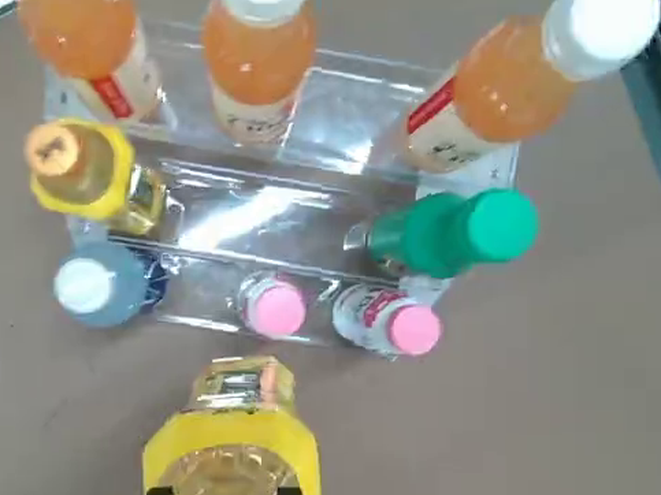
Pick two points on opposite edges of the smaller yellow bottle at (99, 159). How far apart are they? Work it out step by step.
Physical size ≈ 5.9 cm
Endpoints: (81, 215), (111, 126)
Size in pixels = sqrt((111 - 81)^2 + (215 - 126)^2) = 94 px
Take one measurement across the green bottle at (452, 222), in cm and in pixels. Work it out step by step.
Physical size ≈ 5.8 cm
Endpoints: (450, 193), (456, 274)
Size in pixels = sqrt((456 - 450)^2 + (274 - 193)^2) = 81 px
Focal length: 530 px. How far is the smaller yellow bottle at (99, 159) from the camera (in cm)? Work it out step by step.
Depth = focal length * physical size / size in pixels = 530 * 5.9 / 94 = 33.3 cm
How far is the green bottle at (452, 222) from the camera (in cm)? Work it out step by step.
Depth = focal length * physical size / size in pixels = 530 * 5.8 / 81 = 38.0 cm
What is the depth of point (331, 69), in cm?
39.9
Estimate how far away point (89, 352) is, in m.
0.604
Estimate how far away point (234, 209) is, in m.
0.512
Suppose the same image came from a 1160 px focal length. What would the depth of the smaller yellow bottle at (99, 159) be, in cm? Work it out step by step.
Depth = focal length * physical size / size in pixels = 1160 * 5.9 / 94 = 72.8 cm
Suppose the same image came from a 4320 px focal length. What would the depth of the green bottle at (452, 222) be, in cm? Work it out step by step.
Depth = focal length * physical size / size in pixels = 4320 * 5.8 / 81 = 309.3 cm
